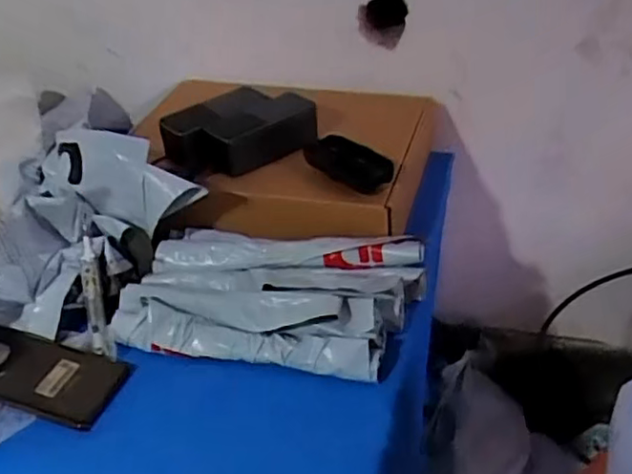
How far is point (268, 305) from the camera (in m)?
0.61
